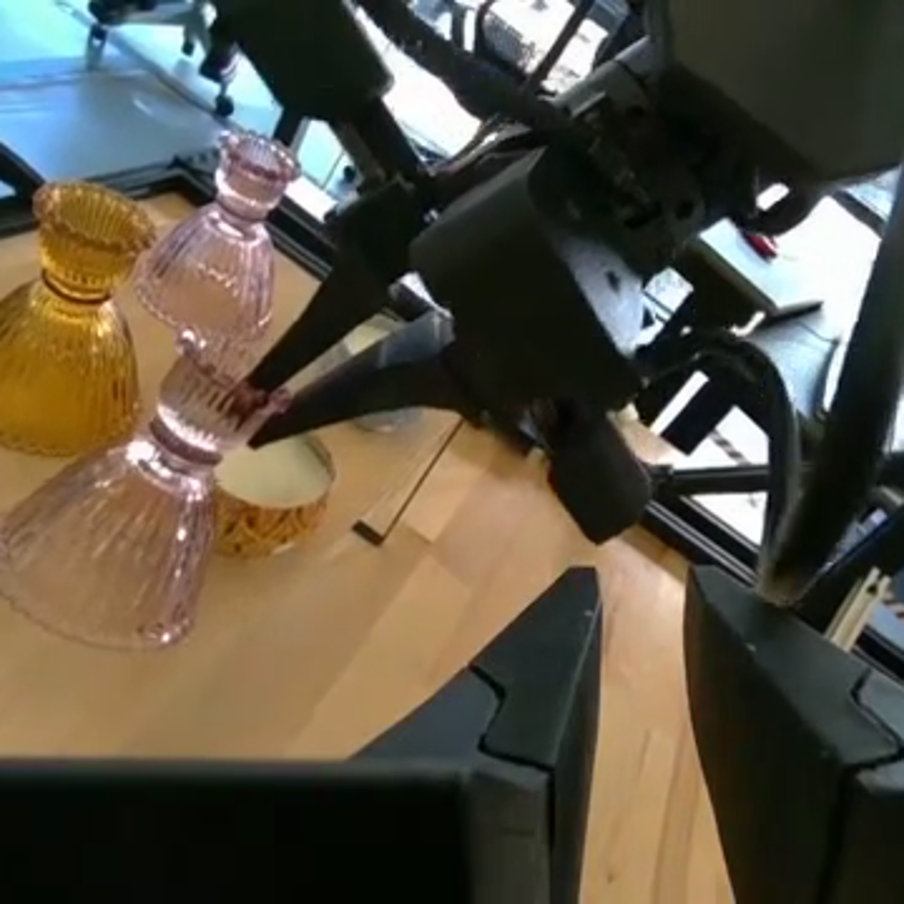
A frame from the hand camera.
If you faced the camera, which of your ears, right or left, would be nearer to the low round holder located at (279, 478)?
A: right
B: left
Answer: A
If the image gets a direction arrow showing which way the gripper must move to reach the amber located at (38, 377), does it point right or left?
A: right
B: left
Answer: B
